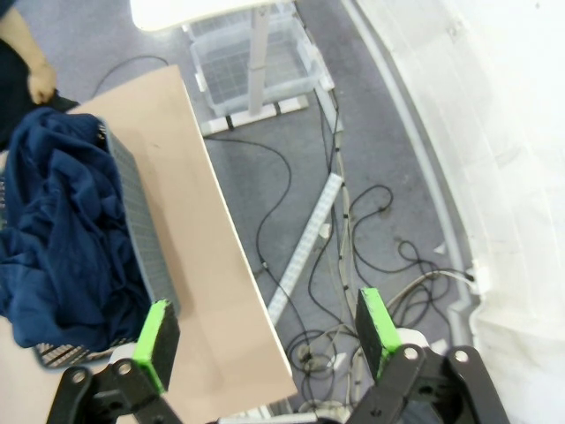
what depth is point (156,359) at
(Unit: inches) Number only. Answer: 3.9
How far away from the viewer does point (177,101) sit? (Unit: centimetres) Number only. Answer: 48.7
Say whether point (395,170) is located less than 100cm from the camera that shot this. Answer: no
